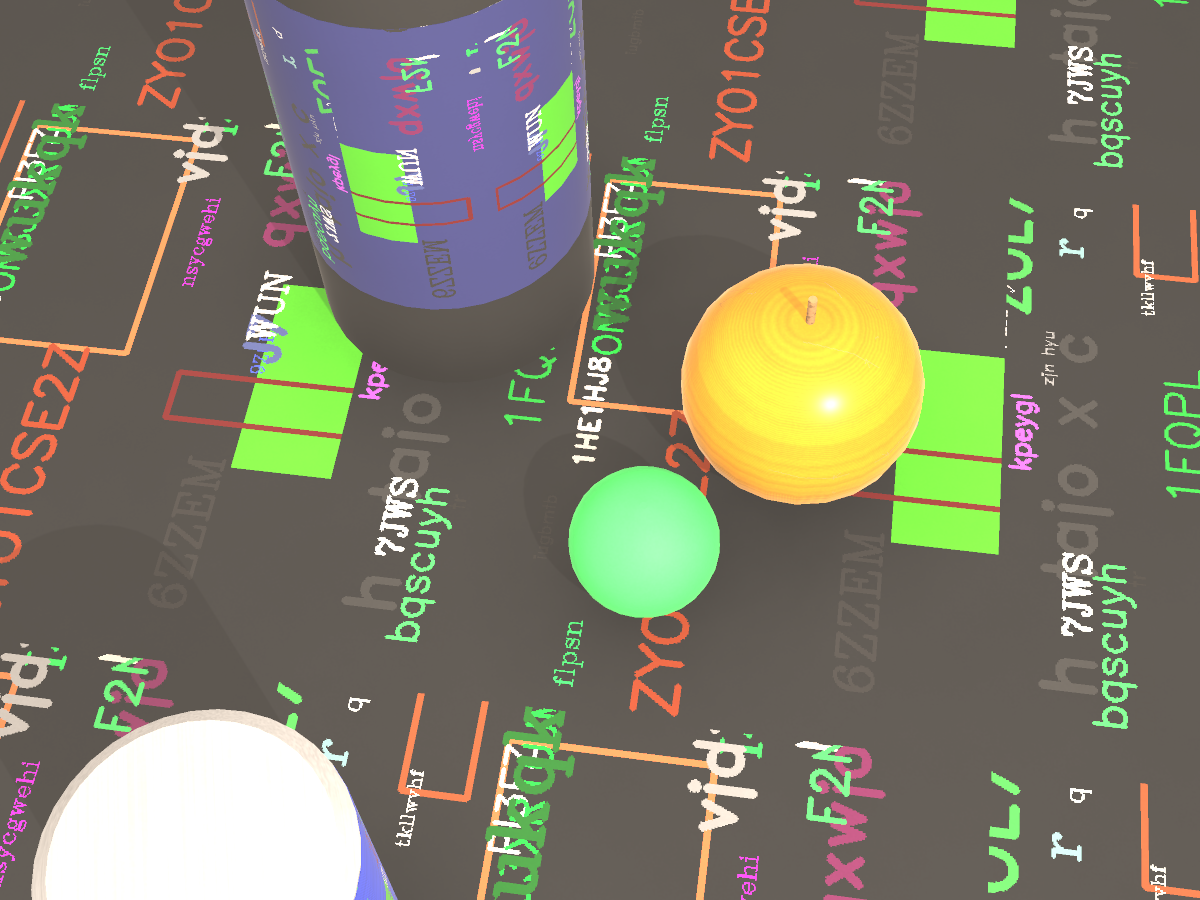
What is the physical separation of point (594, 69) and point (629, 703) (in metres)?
0.24

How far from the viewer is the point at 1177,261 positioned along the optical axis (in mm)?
562

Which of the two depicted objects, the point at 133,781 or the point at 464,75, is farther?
the point at 464,75

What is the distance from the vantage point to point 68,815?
0.35m

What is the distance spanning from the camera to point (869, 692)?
1.606 feet

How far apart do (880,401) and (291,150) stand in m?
0.18

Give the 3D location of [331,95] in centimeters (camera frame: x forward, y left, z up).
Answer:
(43.8, 6.8, 8.9)

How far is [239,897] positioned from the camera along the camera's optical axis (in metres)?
0.34

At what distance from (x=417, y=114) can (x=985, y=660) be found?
0.22 meters

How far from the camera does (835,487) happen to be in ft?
1.60

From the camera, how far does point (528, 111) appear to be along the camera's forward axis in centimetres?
45.5

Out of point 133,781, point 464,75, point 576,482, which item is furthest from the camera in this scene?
point 576,482

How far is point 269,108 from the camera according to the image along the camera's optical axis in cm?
60.6

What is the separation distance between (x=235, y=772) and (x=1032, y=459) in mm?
275

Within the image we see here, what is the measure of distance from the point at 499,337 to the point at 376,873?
0.20 m

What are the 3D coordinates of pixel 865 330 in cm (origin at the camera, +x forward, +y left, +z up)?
(47.7, -7.3, 3.3)

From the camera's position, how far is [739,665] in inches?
19.48

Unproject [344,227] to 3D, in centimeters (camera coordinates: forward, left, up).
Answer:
(49.0, 7.2, 6.3)

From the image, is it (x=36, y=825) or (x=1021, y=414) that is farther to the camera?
(x=1021, y=414)

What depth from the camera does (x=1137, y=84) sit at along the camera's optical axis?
1.970 feet

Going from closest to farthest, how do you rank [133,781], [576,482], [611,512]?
[133,781], [611,512], [576,482]

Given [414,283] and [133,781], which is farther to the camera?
[414,283]

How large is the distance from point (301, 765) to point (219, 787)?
17 mm
